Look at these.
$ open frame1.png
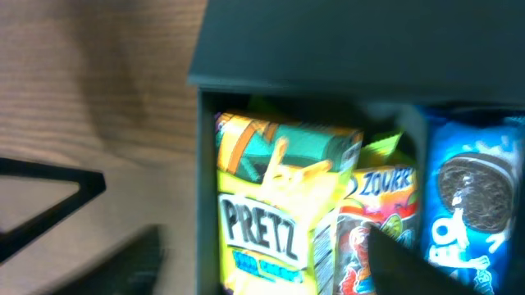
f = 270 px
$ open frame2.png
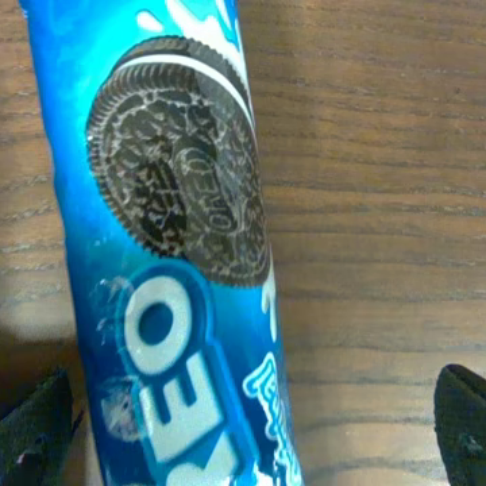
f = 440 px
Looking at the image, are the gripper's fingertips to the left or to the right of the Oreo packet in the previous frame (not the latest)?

left

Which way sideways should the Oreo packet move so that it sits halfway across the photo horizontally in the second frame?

right

